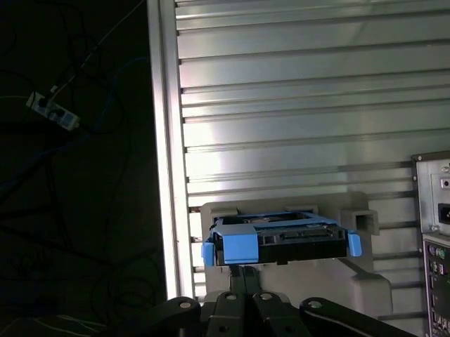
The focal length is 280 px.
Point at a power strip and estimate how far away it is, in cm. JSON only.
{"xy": [50, 110], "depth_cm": 119.9}
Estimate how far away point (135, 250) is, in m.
1.201
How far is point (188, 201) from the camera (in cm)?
36.9
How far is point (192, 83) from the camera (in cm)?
37.2
